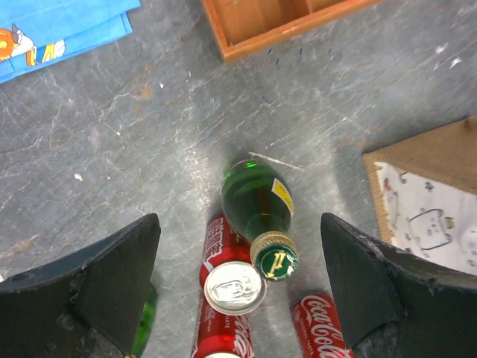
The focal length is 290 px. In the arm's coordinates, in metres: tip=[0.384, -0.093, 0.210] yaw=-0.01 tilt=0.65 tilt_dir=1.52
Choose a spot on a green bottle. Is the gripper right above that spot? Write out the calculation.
Green bottle: at (257, 203)
Where the gripper would land: (235, 163)
Error right in the picture ≈ 0.016 m
Error up in the picture ≈ -0.016 m
Picture right, in the arm's axes = (cos(yaw), sin(yaw)) = (cos(-0.01), sin(-0.01)) = (1.000, -0.010)
Picture up, in the arm's axes = (-sin(yaw), cos(yaw)) = (0.010, 1.000)
Move = error right × picture right + error up × picture up = 0.016 × (1.000, -0.010) + (-0.016) × (0.010, 1.000) = (0.016, -0.016) m
New position = tip + move = (0.384, -0.093) + (0.016, -0.016) = (0.400, -0.109) m
Length of the move = √(0.016² + (-0.016)²) = 0.023 m
Lined up (within 0.02 m)? 0.023 ≥ 0.02, so no
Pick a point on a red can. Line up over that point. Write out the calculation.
Red can: at (222, 335)
Where the gripper would land: (235, 163)
Error right in the picture ≈ -0.015 m
Error up in the picture ≈ -0.163 m
Picture right, in the arm's axes = (cos(yaw), sin(yaw)) = (cos(-0.01), sin(-0.01)) = (1.000, -0.010)
Picture up, in the arm's axes = (-sin(yaw), cos(yaw)) = (0.010, 1.000)
Move = error right × picture right + error up × picture up = -0.015 × (1.000, -0.010) + (-0.163) × (0.010, 1.000) = (-0.017, -0.163) m
New position = tip + move = (0.384, -0.093) + (-0.017, -0.163) = (0.367, -0.256) m
Length of the move = √((-0.017)² + (-0.163)²) = 0.164 m
Lined up before the move (within 0.02 m)? 0.164 ≥ 0.02, so no
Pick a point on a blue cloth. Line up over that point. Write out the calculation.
Blue cloth: at (43, 33)
Where the gripper would land: (235, 163)
Error right in the picture ≈ -0.191 m
Error up in the picture ≈ 0.130 m
Picture right, in the arm's axes = (cos(yaw), sin(yaw)) = (cos(-0.01), sin(-0.01)) = (1.000, -0.010)
Picture up, in the arm's axes = (-sin(yaw), cos(yaw)) = (0.010, 1.000)
Move = error right × picture right + error up × picture up = -0.191 × (1.000, -0.010) + 0.130 × (0.010, 1.000) = (-0.190, 0.132) m
New position = tip + move = (0.384, -0.093) + (-0.190, 0.132) = (0.194, 0.039) m
Length of the move = √((-0.190)² + 0.132²) = 0.231 m
Lined up before the move (within 0.02 m)? 0.231 ≥ 0.02, so no
